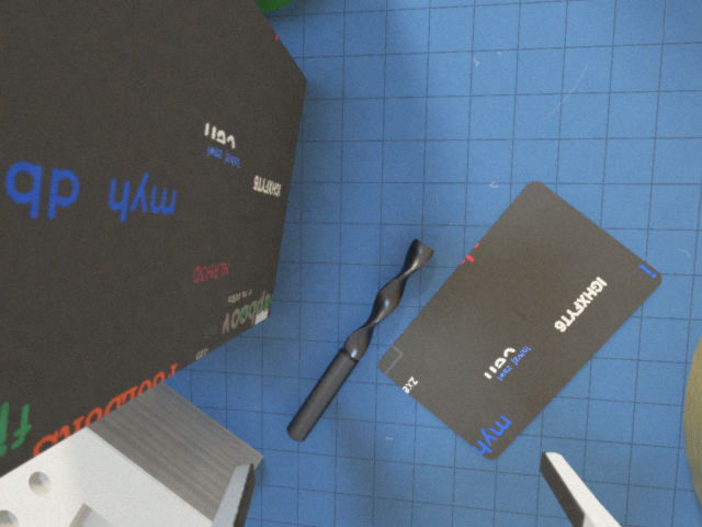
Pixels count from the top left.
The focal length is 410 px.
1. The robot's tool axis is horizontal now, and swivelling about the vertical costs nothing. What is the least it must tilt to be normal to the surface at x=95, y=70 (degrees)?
0
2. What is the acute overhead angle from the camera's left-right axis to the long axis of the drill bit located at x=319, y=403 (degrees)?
57
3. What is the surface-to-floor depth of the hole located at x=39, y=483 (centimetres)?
0.4
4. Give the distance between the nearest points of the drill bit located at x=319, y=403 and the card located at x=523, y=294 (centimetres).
0.7
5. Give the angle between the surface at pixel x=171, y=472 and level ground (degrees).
90
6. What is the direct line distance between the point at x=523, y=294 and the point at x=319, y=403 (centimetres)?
8.1
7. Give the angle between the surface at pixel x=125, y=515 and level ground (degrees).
0
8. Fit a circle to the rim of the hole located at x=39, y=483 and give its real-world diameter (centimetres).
0.8
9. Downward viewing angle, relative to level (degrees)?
81
